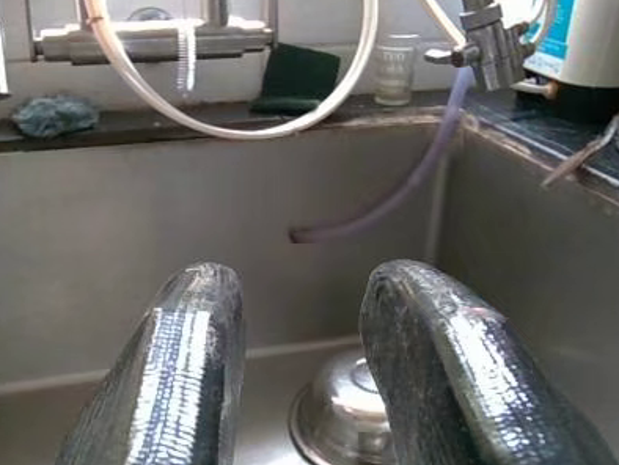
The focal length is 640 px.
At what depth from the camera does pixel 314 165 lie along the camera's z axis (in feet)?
1.787

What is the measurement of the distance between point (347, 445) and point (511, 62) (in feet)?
0.990

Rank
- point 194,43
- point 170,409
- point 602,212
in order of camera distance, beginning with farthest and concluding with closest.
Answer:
point 194,43 → point 602,212 → point 170,409

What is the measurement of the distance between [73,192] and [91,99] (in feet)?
0.260

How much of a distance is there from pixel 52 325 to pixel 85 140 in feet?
0.560

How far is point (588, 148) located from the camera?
0.441 metres

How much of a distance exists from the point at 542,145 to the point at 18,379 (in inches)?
18.71

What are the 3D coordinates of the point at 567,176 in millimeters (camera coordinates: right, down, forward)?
(172, -37, 430)

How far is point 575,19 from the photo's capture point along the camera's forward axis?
496 mm

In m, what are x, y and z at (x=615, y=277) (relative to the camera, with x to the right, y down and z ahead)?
(0.187, 0.028, 0.397)

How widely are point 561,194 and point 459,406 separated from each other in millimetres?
404

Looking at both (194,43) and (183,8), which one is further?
(183,8)

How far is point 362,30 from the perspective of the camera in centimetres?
56.1

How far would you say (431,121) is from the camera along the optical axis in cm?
55.5

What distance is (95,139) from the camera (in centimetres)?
47.5

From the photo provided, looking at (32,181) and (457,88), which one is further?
(457,88)

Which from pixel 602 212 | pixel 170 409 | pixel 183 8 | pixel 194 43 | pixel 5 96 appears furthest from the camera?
pixel 183 8

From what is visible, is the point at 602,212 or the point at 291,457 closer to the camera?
the point at 602,212

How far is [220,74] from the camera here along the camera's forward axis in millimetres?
541

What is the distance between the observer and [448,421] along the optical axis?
0.220 feet

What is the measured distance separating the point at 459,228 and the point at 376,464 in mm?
214

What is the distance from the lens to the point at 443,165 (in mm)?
568

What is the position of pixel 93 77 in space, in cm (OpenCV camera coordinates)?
(-17.6, -12.6, 49.6)
